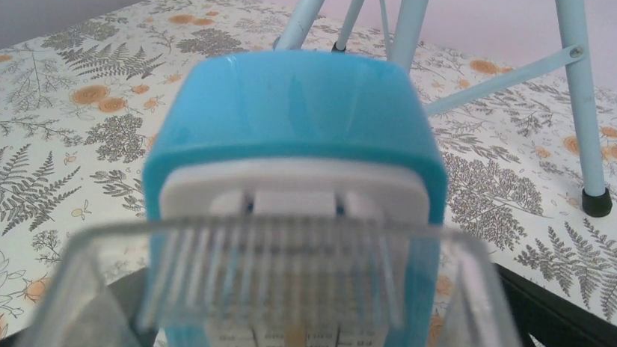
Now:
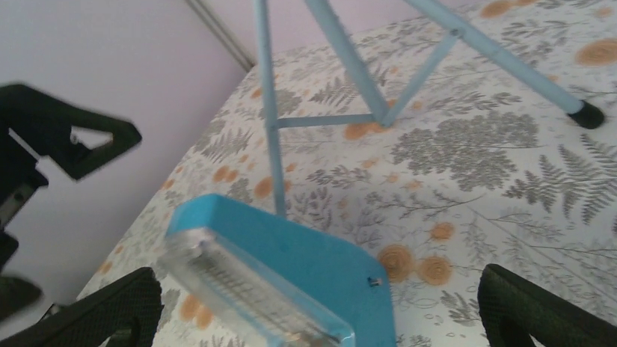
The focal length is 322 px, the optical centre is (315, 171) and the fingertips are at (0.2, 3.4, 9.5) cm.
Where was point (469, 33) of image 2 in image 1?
[585, 60]
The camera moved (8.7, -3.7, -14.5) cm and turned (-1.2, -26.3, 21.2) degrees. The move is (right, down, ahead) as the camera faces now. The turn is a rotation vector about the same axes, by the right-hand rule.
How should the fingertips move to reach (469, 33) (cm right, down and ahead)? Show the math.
Same point in image 1: (585, 60)
Lens distortion: small
With the camera's turn undone = (585, 60) rotated by (1.2, 26.3, -21.2) degrees = (900, -244)
Disparity in x = 900 − 469 = 431 px
Pixels from centre = 900 − 315 = 585 px
Depth = (focal length × move right − pixels from centre × move ahead) ÷ disparity = (322 × 8.7 − 585 × (-14.5)) ÷ 431 = (2801.4 − (-8482.5)) ÷ 431 = 11283.9 ÷ 431 = 26.2 cm
Right of the camera ≈ 12.6 cm
Down from the camera ≈ -11.4 cm
Offset = (right, down, depth) − fingertips = (12.6, -11.4, 26.2) − (0.2, 3.4, 9.5) = (12.4, -14.8, 16.7) cm
Is that point where the fingertips would close? no
